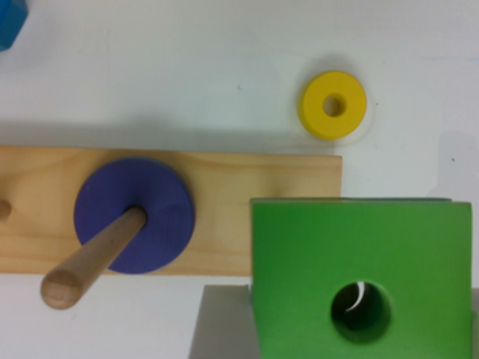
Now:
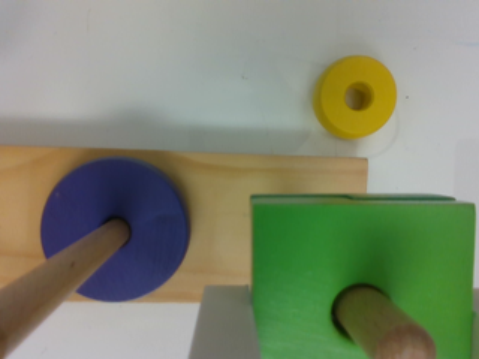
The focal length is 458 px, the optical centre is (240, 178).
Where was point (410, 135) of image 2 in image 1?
[379, 136]
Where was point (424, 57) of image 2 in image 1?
[391, 70]
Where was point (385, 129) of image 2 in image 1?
[358, 131]
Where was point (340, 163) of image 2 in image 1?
[319, 161]
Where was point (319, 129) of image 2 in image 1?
[303, 131]
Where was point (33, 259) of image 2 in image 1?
[67, 240]
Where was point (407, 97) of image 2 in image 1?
[377, 104]
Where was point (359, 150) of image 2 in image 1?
[335, 148]
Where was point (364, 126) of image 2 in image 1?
[339, 129]
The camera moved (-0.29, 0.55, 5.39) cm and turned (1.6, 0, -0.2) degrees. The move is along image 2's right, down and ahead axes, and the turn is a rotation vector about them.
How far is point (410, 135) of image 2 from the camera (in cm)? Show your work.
In image 1: (379, 136)
Lens distortion: small
Corrected for the turn = (379, 136) rotated by (-1.6, 0, 0.2) degrees = (379, 149)
Disparity in x = 379 - 410 = -31 px
Pixels from centre = 379 - 240 = 139 px
Depth = (focal length × move right - pixels from centre × move ahead) / disparity = (458 × (-0.29) - 139 × 5.39) / (-31) = (-132.82 - 749.21) / (-31) = -882.03 / (-31) = 28.5 cm
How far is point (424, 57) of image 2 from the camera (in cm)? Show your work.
In image 1: (391, 70)
Lens distortion: small
Corrected for the turn = (391, 70) rotated by (-1.6, 0, 0.2) degrees = (390, 84)
Disparity in x = 390 - 424 = -34 px
Pixels from centre = 390 - 240 = 150 px
Depth = (focal length × move right - pixels from centre × move ahead) / disparity = (458 × (-0.29) - 150 × 5.39) / (-34) = (-132.82 - 808.5) / (-34) = -941.32 / (-34) = 27.7 cm
